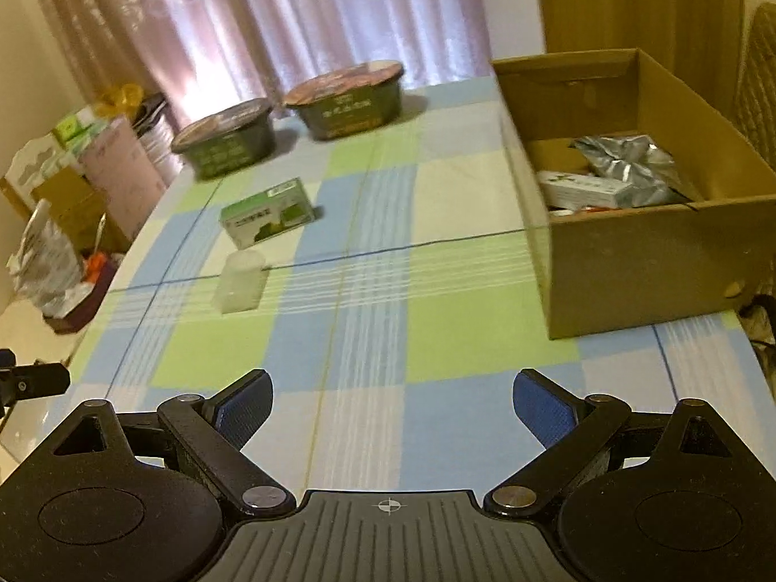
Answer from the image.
What's the camera depth reading for the cardboard container at [619, 269]? Round it. Spell it out. -> Twenty-eight centimetres.
What is the distance between the camera and the green carton at [264, 215]? Round it. Spell it out. -> Fifty-three centimetres.
Looking at the picture, what's the actual width of the green carton at [264, 215]? Round it. Spell it out. -> Six centimetres.
